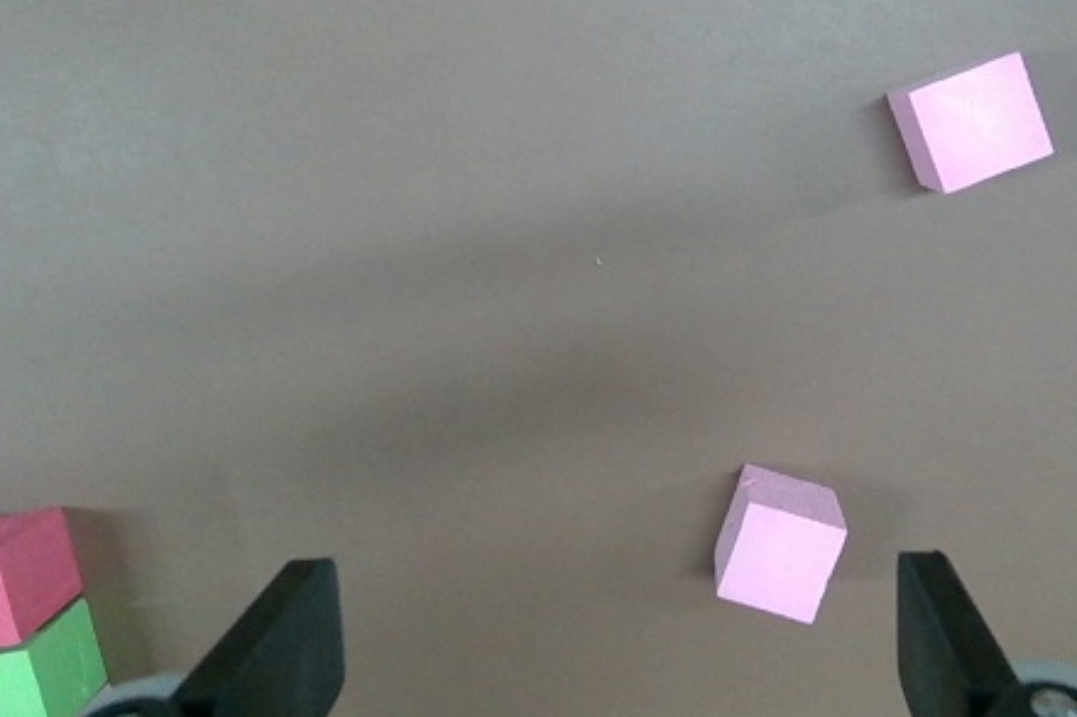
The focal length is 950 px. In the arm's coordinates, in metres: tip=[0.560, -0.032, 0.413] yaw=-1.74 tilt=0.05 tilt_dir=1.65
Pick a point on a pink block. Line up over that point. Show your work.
Pink block: at (784, 534)
Where the gripper would land: (689, 232)
Offset right in the image ≈ 0.054 m
Offset up in the image ≈ -0.166 m
Image right, in the arm's axes = (cos(yaw), sin(yaw)) = (cos(-1.74), sin(-1.74)) = (-0.168, -0.986)
Image up, in the arm's axes = (-sin(yaw), cos(yaw)) = (0.986, -0.168)
Move = offset right · image right + offset up · image up = 0.054 · (-0.168, -0.986) + (-0.166) · (0.986, -0.168) = (-0.173, -0.025) m
Goal = tip + move = (0.560, -0.032) + (-0.173, -0.025) = (0.387, -0.057) m
Length of the move = √((-0.173)² + (-0.025)²) = 0.175 m
Lined up to begin with (within 0.02 m)? 0.175 ≥ 0.02, so no
